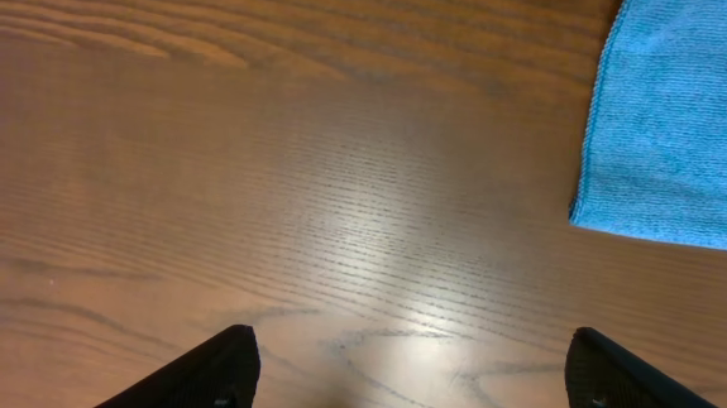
Is the gap between the fingertips and the sky-blue cloth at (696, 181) smaller than 0.11 metres?
=> No.
